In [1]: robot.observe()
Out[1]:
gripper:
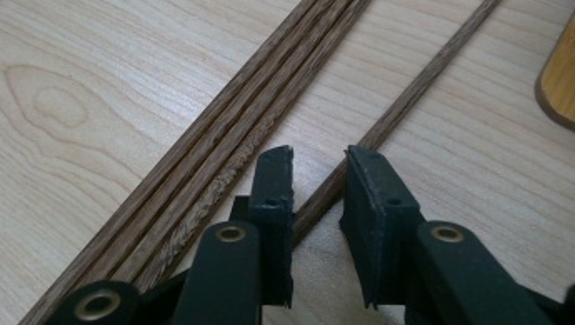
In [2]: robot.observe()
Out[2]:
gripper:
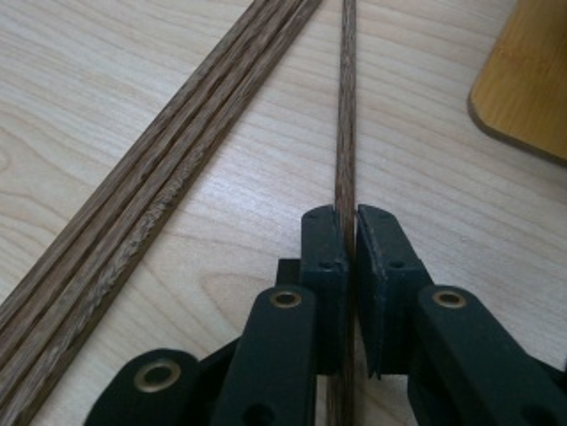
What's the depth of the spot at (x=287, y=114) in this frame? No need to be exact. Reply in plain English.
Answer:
About 13 cm.
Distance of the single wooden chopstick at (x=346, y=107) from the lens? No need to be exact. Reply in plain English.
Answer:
I'd estimate 13 cm.
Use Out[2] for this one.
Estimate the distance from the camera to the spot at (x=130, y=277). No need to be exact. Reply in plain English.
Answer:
Roughly 12 cm.
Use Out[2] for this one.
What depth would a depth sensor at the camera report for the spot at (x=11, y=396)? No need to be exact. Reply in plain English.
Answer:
I'd estimate 11 cm.
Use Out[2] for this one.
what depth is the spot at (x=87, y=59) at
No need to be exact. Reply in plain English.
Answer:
15 cm from the camera.
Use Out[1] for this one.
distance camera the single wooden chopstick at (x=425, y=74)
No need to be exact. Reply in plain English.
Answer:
About 13 cm.
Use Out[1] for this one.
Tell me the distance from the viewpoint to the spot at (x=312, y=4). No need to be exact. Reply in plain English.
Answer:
I'd say 14 cm.
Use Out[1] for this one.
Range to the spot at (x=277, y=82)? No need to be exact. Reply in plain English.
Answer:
13 cm or so.
